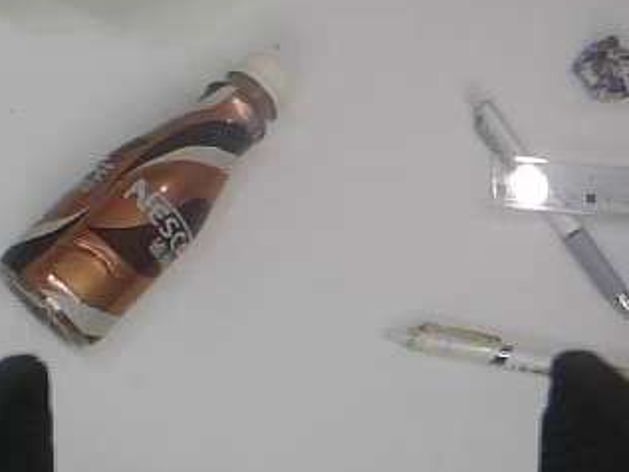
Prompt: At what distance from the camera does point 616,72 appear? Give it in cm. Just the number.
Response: 54.2

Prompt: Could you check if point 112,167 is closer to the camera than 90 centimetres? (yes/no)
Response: Yes.

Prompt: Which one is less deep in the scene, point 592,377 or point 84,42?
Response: point 592,377

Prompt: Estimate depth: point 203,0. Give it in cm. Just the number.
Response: 51.5

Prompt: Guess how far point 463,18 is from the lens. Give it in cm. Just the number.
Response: 54.6

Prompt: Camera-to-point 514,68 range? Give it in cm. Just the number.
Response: 54.7

